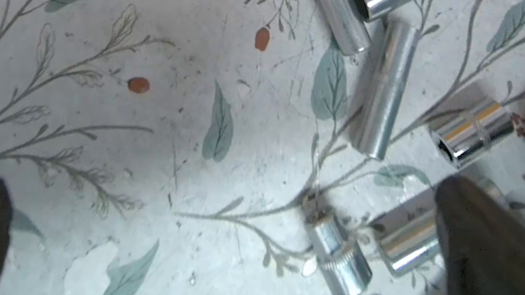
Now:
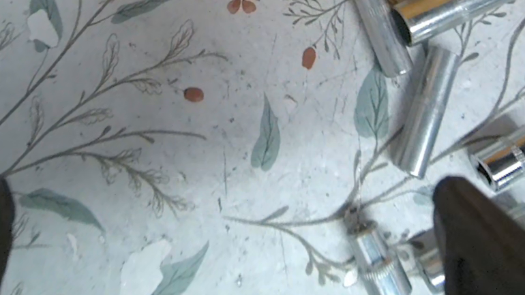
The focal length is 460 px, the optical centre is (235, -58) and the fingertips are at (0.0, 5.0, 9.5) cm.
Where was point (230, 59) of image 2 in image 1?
[178, 45]
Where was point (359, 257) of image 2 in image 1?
[318, 246]
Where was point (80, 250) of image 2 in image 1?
[18, 260]
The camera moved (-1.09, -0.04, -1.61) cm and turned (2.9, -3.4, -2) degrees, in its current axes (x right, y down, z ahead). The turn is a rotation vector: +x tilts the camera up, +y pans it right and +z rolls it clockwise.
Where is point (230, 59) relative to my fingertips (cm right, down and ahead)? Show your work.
In image 1: (178, 45)
Lens distortion: small
With the camera's turn undone = (178, 45) rotated by (-2.9, 3.4, 2) degrees = (201, 67)
Disparity in x = 201 - 230 = -29 px
Pixels from centre = 201 - 235 = -34 px
Depth = (focal length · move right - pixels from centre · move ahead) / disparity = (460 · (-1.09) - (-34) · (-1.61)) / (-29) = (-501.4 - 54.74) / (-29) = -556.14 / (-29) = 19.2 cm
Right of the camera ≈ -0.2 cm
Down from the camera ≈ 4.6 cm
From the fingertips = (right, down, depth) - fingertips = (-0.2, 4.6, 19.2) - (0.0, 5.0, 9.5) = (-0.2, -0.4, 9.7) cm
If I closed now, would that point be between the fingertips? no
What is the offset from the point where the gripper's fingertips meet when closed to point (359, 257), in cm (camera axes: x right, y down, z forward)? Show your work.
In image 1: (318, 246)
Lens distortion: small
With the camera's turn undone = (318, 246) rotated by (-2.9, 3.4, 2) degrees = (338, 288)
Disparity in y = 288 - 257 = 31 px
Pixels from centre = 288 - (-58) = 346 px
Depth = (focal length · move down - pixels from centre · move ahead) / disparity = (460 · (-0.04) - 346 · (-1.61)) / 31 = (-18.4 - (-557.06)) / 31 = 538.66 / 31 = 17.4 cm
Right of the camera ≈ 4.8 cm
Down from the camera ≈ 11.2 cm
From the fingertips = (right, down, depth) - fingertips = (4.8, 11.2, 17.4) - (0.0, 5.0, 9.5) = (4.8, 6.2, 7.9) cm
If I closed now, would that point be between the fingertips? no
